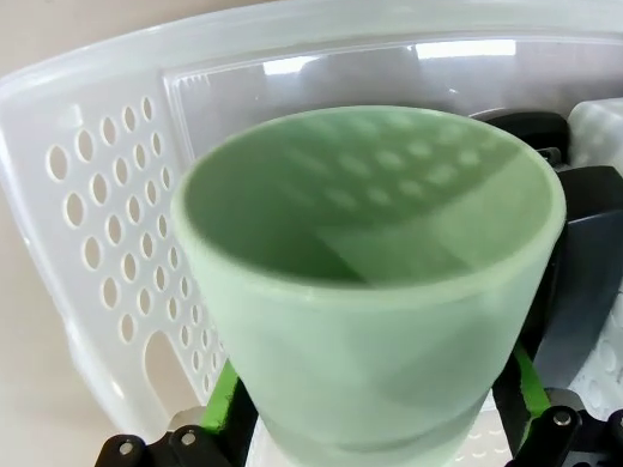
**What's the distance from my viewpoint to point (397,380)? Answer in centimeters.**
approx. 7.8 cm

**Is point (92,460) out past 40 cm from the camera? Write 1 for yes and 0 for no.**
0

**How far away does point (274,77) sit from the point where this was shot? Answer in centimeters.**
approx. 13.6 cm

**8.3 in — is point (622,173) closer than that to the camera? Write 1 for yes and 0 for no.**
1

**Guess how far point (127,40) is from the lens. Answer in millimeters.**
approx. 131 mm

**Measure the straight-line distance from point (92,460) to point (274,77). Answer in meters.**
approx. 0.296 m

